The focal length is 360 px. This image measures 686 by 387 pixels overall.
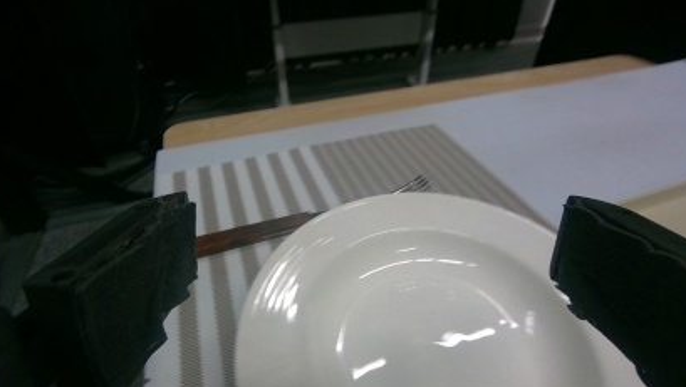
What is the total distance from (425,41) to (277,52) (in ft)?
2.323

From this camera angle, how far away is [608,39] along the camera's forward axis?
3.550 feet

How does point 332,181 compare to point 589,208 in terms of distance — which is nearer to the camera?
point 589,208

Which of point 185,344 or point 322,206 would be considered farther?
point 322,206

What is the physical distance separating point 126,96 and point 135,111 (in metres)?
0.062

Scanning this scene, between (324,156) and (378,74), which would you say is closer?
(324,156)

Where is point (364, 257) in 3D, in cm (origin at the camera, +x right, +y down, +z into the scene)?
(1.4, 4.2, 24.2)

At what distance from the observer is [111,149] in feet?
4.577

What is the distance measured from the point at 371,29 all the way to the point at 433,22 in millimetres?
289

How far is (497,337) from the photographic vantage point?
213 mm

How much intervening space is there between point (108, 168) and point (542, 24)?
2642mm

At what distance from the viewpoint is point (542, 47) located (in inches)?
54.17

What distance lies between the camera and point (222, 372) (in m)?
0.202

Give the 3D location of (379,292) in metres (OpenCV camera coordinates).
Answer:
(0.024, 0.064, 0.234)

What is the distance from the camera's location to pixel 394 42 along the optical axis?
5.822 ft

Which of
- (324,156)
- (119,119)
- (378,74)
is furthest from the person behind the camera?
(378,74)

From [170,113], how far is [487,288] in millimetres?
1790

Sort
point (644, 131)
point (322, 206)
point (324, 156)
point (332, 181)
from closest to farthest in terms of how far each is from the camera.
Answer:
point (322, 206) → point (332, 181) → point (324, 156) → point (644, 131)

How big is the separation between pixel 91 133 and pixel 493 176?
1195 millimetres

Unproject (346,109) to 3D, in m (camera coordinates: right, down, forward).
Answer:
(0.004, -0.113, 0.489)

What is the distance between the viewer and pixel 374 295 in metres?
0.231

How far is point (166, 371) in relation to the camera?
0.202m

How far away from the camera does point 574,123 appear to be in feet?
1.403
